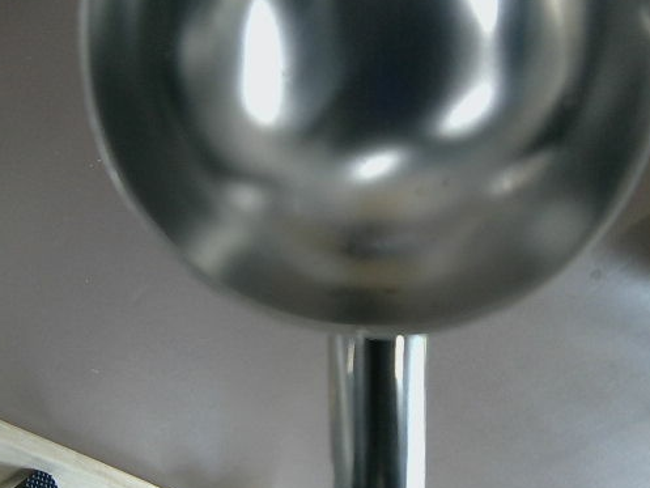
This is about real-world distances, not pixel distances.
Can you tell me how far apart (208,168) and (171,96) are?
25 millimetres

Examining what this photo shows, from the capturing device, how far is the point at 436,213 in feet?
0.525

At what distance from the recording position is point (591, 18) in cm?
20.7

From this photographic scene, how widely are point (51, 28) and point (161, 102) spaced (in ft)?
0.474

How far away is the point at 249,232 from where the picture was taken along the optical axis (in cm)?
15.6

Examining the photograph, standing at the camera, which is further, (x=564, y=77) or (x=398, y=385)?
(x=564, y=77)

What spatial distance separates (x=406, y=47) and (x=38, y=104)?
0.212 metres

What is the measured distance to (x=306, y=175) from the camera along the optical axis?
0.515 feet

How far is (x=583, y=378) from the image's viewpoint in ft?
1.854

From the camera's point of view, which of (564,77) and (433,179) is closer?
(433,179)

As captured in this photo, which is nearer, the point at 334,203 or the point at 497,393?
the point at 334,203

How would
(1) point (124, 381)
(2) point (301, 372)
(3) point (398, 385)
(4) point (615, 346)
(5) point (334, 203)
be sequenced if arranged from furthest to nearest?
(4) point (615, 346) > (2) point (301, 372) > (1) point (124, 381) > (5) point (334, 203) > (3) point (398, 385)

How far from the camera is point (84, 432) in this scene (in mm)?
490

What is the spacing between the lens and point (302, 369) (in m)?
0.483

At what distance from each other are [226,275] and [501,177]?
81mm

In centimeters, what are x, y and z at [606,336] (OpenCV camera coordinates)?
(24.1, 8.0, 52.5)

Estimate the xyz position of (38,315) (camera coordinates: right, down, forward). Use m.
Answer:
(-0.187, 0.047, 0.394)

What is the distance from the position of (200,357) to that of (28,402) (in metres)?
0.134

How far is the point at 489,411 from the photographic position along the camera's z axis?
577mm

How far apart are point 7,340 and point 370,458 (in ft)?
1.200

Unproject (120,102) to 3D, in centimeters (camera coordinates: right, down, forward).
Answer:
(-6.1, -4.2, 17.8)

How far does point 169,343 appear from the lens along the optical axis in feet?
1.422

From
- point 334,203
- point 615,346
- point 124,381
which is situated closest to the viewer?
point 334,203
